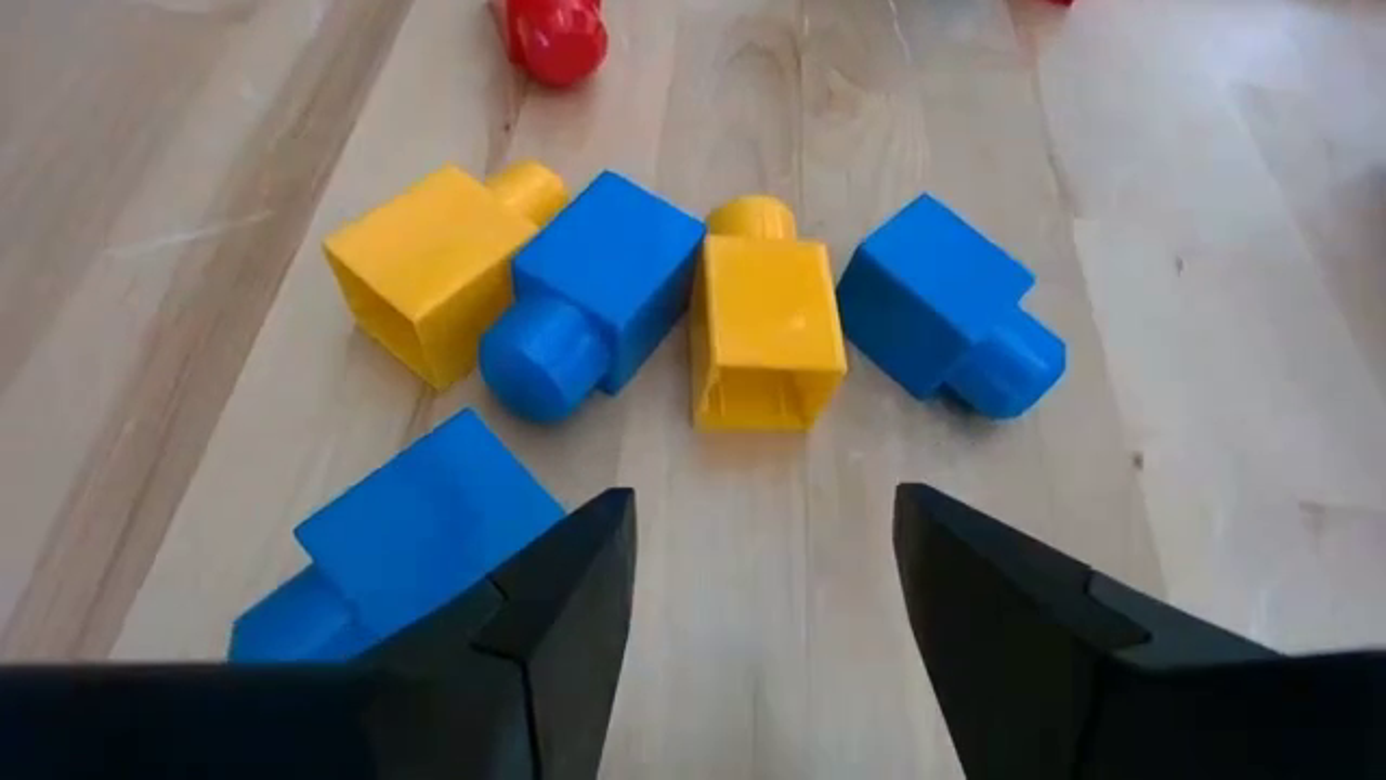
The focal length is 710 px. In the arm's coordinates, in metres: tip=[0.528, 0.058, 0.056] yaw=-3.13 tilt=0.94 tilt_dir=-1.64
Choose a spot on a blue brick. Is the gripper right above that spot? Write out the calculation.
Blue brick: pixel (423, 540)
Going straight down, the gripper lands at: (719, 614)
Offset right in the image ≈ -0.058 m
Offset up in the image ≈ 0.003 m
Image right, in the arm's axes = (cos(yaw), sin(yaw)) = (cos(-3.13), sin(-3.13)) = (-1.000, -0.012)
Image up, in the arm's axes = (-sin(yaw), cos(yaw)) = (0.012, -1.000)
Move = offset right * image right + offset up * image up = -0.058 * (-1.000, -0.012) + 0.003 * (0.012, -1.000) = (0.058, -0.002) m
Target = tip + move = (0.528, 0.058) + (0.058, -0.002) = (0.586, 0.056) m
Distance to move = sqrt(0.058^2 + (-0.002)^2) = 0.058 m
Lined up (within 0.02 m)? 0.058 >= 0.02, so no
